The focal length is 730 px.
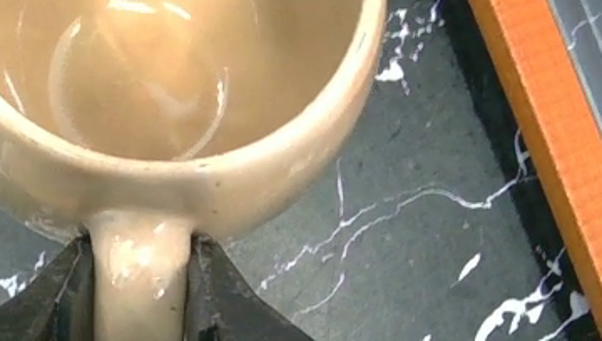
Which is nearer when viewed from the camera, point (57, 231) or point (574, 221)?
point (57, 231)

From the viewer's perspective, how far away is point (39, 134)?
11.8 cm

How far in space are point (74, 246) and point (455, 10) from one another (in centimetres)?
16.3

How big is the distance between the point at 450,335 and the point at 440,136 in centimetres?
6.4

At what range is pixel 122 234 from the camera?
126mm

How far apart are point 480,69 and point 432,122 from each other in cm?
2.4

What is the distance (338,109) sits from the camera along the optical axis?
13.3cm

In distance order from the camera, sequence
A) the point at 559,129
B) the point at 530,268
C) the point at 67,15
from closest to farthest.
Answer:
the point at 67,15, the point at 559,129, the point at 530,268

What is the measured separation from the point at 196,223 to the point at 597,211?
14.2 centimetres

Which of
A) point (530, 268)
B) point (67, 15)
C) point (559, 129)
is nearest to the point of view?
point (67, 15)

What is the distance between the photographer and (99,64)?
173 millimetres

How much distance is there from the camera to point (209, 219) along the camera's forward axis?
13.3 cm

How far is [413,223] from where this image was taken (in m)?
0.240

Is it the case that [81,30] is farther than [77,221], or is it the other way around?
[81,30]

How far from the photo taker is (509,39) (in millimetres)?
223

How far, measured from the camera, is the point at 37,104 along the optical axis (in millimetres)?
164

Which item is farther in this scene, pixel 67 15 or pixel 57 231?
pixel 67 15

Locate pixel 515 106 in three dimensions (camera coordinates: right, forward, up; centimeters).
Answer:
(6.2, 22.9, 1.9)

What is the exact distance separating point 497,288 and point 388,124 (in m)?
0.063

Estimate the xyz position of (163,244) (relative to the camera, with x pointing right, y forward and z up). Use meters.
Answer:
(-0.025, 0.127, -0.013)

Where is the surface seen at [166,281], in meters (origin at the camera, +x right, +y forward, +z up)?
(-0.024, 0.126, -0.020)

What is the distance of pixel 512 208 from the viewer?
9.78 inches

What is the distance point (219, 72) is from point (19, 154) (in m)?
0.069
